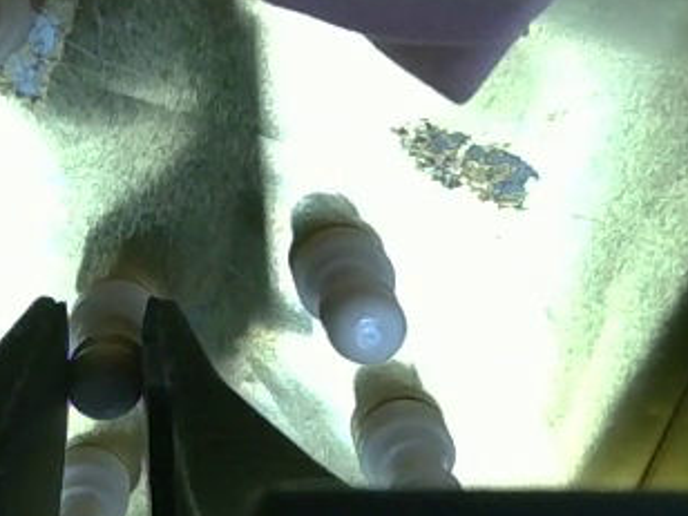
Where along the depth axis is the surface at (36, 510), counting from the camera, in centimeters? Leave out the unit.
9.5
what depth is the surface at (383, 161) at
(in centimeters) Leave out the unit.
15.9
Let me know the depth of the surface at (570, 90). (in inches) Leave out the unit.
6.3
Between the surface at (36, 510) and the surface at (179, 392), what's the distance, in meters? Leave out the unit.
0.019
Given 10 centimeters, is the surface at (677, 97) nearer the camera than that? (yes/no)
No.
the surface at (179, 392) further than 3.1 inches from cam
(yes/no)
Yes.
